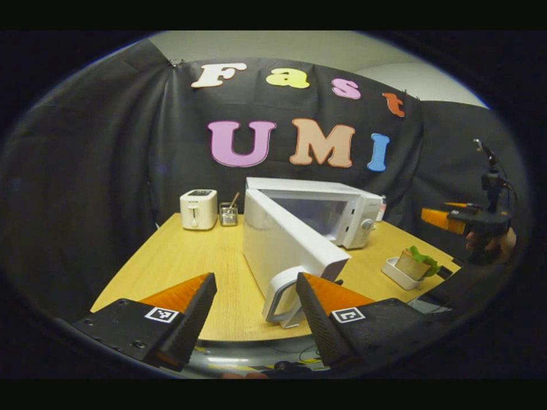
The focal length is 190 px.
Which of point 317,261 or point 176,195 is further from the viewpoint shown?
point 176,195

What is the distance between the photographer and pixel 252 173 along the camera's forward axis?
85.8 centimetres

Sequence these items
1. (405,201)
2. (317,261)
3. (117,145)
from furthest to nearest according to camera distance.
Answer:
1. (405,201)
2. (117,145)
3. (317,261)

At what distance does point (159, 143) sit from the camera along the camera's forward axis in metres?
0.71

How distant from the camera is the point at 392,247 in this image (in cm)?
61.4

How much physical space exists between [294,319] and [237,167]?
0.76 meters

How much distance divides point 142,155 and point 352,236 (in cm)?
97.3

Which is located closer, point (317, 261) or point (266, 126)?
point (317, 261)

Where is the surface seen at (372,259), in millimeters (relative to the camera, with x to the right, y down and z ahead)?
(341, 206, 524)

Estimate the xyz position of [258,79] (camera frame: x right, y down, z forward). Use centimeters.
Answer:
(-5.2, -68.6, 67.4)

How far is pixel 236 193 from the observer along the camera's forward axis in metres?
0.89

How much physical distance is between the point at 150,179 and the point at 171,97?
0.49 m

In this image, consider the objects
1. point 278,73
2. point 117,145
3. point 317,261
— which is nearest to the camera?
point 317,261

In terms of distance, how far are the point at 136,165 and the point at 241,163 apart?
51.2cm

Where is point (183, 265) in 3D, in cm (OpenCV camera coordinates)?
(-24.4, 18.8, 42.6)

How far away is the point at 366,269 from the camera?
46.6cm

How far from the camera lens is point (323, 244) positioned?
0.657 feet

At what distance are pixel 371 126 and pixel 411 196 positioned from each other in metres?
0.60

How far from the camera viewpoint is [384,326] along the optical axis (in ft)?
0.17

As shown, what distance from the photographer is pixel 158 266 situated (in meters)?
0.39

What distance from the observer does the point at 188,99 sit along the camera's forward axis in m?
0.66
